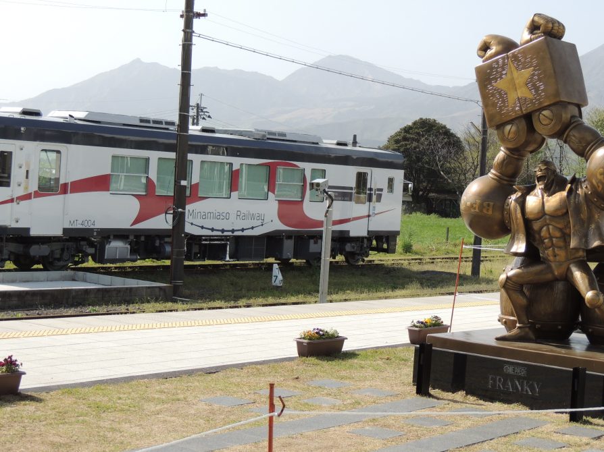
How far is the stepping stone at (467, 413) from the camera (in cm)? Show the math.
Opposite edges: (450, 411), (489, 415)
True size: about 36.5 cm
Size in the image = sqrt((489 - 450)^2 + (415 - 411)^2) = 39 px
Focal length: about 850 px
Distance = focal length * true size / size in the image = 850 * 36.5 / 39 = 795.5 cm
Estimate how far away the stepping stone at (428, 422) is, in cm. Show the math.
Opposite edges: (404, 421), (452, 423)
True size: about 41.1 cm
Size in the image = sqrt((452 - 404)^2 + (423 - 421)^2) = 48 px
Distance = focal length * true size / size in the image = 850 * 41.1 / 48 = 727.8 cm
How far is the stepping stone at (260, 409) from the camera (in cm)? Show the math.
Opposite edges: (249, 409), (268, 409)
True size: about 16.2 cm
Size in the image = 268 - 249 = 19 px
Distance = focal length * true size / size in the image = 850 * 16.2 / 19 = 724.7 cm
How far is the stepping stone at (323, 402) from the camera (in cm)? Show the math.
Opposite edges: (304, 400), (341, 403)
True size: about 35.3 cm
Size in the image = sqrt((341 - 304)^2 + (403 - 400)^2) = 37 px
Distance = focal length * true size / size in the image = 850 * 35.3 / 37 = 810.9 cm
